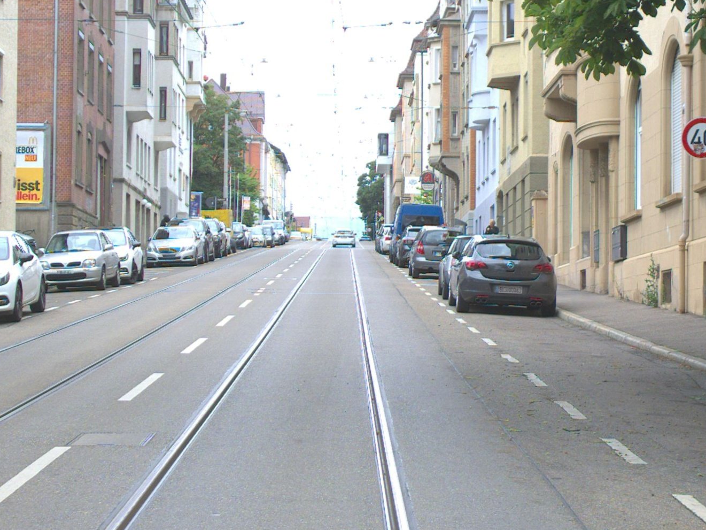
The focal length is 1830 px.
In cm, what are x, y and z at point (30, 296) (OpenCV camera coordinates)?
(-507, 49, 2882)

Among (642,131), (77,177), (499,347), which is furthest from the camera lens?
(77,177)

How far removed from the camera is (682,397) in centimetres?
1762

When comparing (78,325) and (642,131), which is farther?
(642,131)

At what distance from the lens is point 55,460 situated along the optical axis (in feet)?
39.8

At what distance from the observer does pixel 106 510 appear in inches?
396

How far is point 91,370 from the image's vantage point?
19.1 m

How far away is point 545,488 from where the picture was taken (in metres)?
11.1

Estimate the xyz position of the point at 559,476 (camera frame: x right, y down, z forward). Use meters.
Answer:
(1.33, 1.35, 11.80)

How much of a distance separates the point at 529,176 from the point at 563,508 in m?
48.7

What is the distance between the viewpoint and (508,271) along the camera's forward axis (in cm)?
3293

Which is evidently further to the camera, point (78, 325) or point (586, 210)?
point (586, 210)

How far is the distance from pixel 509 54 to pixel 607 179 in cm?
1935

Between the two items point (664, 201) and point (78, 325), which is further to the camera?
point (664, 201)

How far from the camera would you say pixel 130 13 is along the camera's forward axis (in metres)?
78.7

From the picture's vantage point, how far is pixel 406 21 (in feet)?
123

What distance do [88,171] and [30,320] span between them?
3571cm

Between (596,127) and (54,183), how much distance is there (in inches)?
1151

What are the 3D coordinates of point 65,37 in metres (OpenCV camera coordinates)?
(-10.00, -7.87, 63.70)

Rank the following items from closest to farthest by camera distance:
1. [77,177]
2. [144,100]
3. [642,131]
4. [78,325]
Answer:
[78,325], [642,131], [77,177], [144,100]

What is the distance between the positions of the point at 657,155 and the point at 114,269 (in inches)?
519

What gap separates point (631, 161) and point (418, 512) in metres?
27.9

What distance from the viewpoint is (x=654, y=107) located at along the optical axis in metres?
36.3
